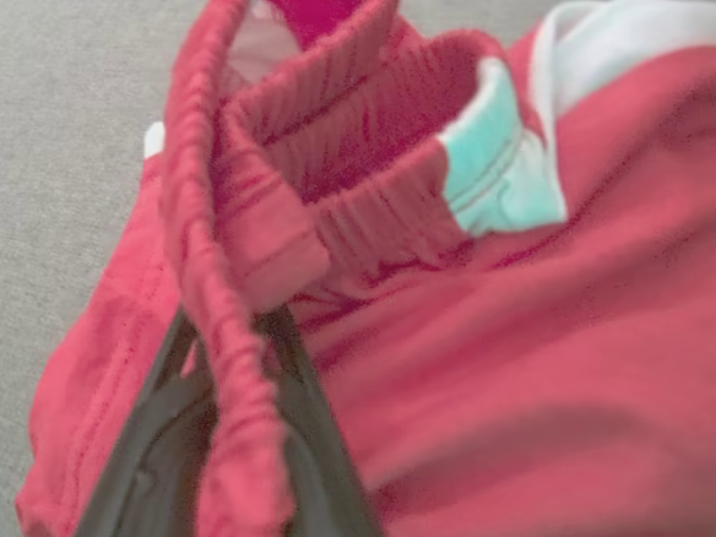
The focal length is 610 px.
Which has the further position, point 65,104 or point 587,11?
point 65,104

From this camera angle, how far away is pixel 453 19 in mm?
213

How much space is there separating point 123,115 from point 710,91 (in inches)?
7.93

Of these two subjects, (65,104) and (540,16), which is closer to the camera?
(540,16)

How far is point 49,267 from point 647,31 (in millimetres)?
197

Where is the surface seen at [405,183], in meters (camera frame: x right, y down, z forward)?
(0.008, -0.016, 0.117)

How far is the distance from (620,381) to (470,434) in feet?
0.09

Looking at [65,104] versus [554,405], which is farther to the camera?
[65,104]

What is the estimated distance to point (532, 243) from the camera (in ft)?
0.42

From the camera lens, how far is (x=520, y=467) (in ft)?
0.37

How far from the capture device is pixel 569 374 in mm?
115

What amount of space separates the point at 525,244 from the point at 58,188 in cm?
19.0

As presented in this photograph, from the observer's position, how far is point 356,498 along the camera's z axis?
0.07 meters

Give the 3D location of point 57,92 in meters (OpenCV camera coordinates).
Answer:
(-0.145, -0.086, 0.269)

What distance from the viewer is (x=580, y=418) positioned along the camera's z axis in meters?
0.11

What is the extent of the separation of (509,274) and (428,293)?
0.01 meters

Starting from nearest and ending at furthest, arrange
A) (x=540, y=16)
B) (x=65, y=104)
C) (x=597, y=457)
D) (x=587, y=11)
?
(x=597, y=457) < (x=587, y=11) < (x=540, y=16) < (x=65, y=104)

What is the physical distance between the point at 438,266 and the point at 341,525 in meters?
0.07

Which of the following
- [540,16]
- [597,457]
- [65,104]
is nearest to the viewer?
[597,457]

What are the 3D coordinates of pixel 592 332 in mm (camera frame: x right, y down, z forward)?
(41, 12, 121)

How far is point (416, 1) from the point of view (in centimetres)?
22.2

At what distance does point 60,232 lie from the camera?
0.723 feet

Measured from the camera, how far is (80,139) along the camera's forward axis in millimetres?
244
